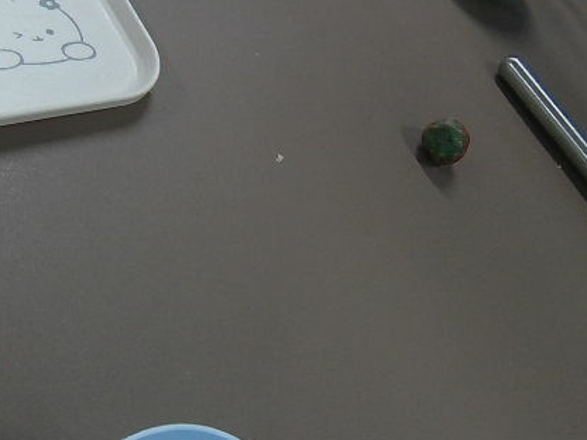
Is the point at (110, 435) less than 0.17m out from the lens? Return JSON.
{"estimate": false}

Is the point at (347, 389) less than 0.7m out from the lens? Return JSON.
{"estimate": true}

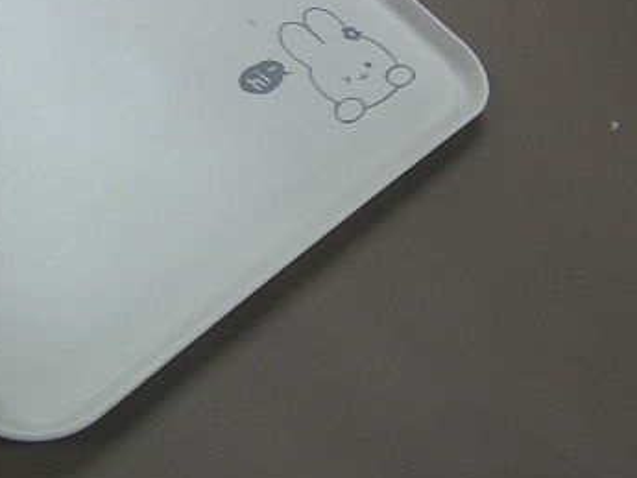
Is the point at (602, 316) less than 0.2m out from the lens? Return JSON.
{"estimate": false}

Is the point at (405, 368) less than 0.2m out from the lens? Return JSON.
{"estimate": false}

